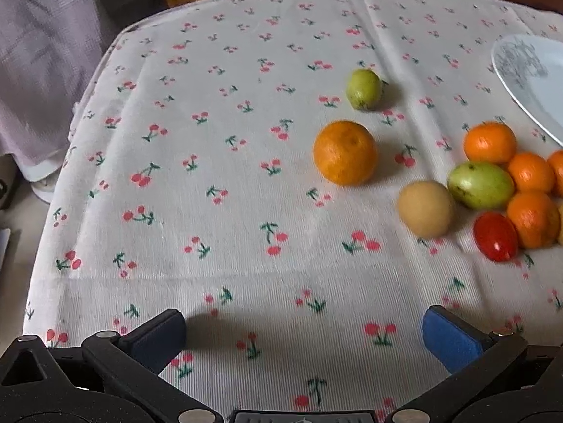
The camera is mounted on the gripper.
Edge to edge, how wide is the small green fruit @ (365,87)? 2.4 cm.
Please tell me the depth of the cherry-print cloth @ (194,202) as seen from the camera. 19.4 cm.
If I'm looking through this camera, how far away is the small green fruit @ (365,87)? 22.2 cm.
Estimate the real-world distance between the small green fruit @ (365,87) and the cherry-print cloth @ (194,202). 12.8 cm.
